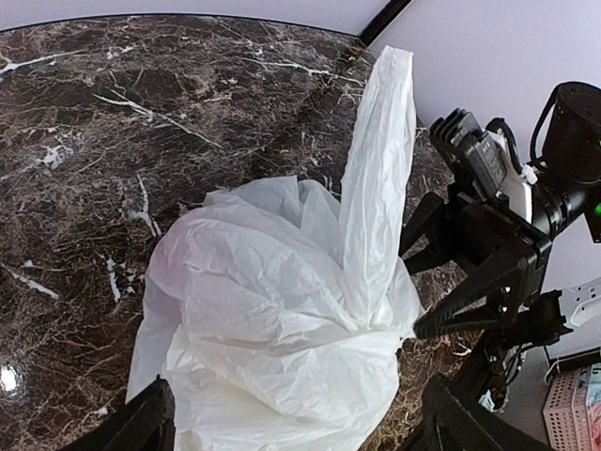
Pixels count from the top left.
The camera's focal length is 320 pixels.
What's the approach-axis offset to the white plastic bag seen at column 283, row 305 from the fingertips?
8.4 cm
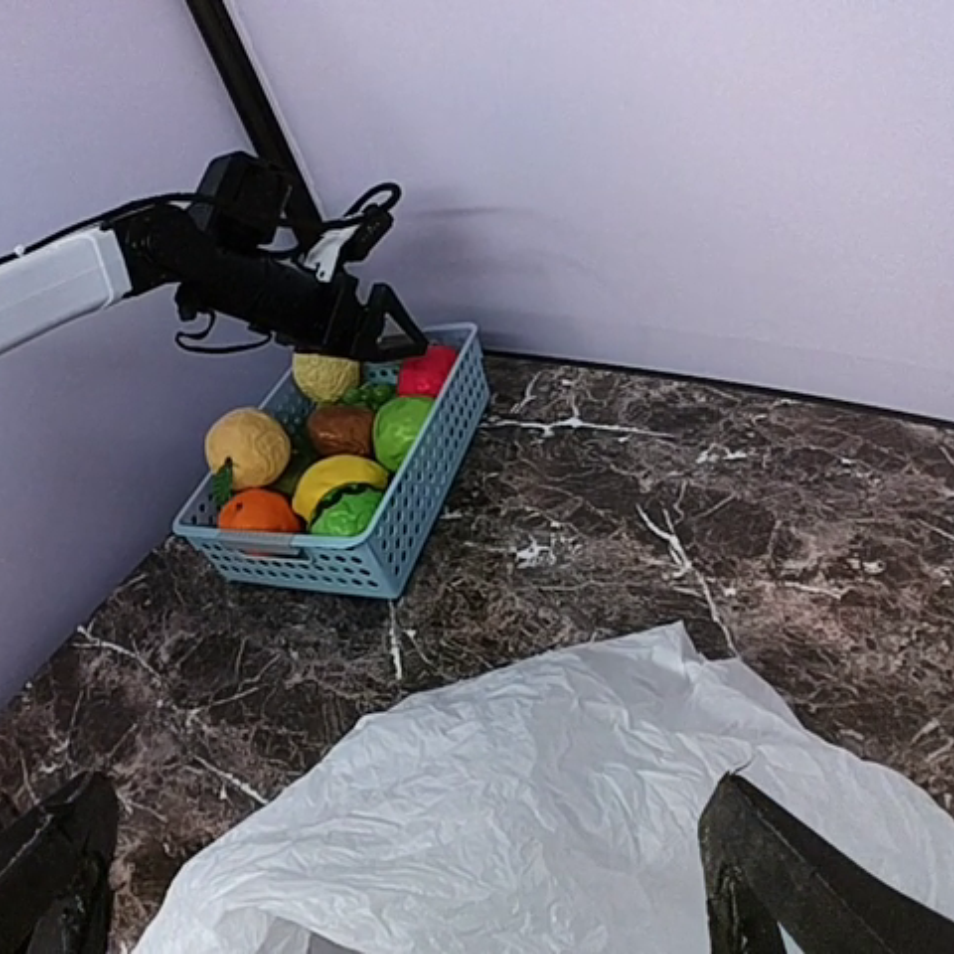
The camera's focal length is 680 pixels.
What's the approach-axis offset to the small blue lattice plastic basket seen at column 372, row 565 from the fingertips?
36.8 cm
